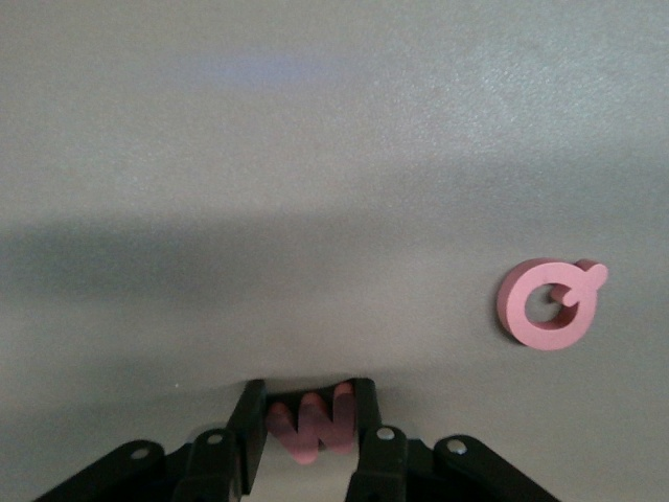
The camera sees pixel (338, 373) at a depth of 6.0 inches.
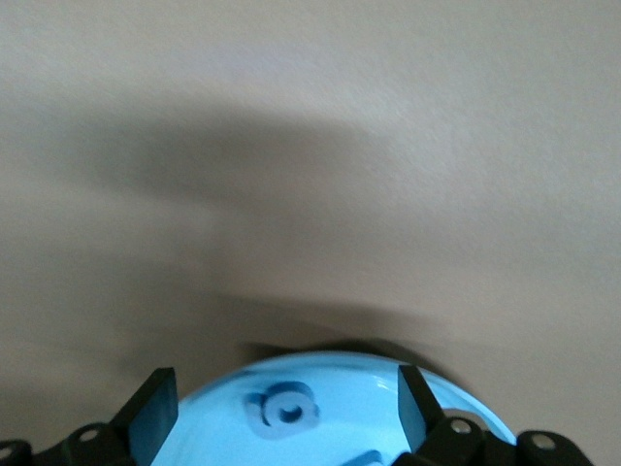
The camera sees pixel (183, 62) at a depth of 5.8 inches.
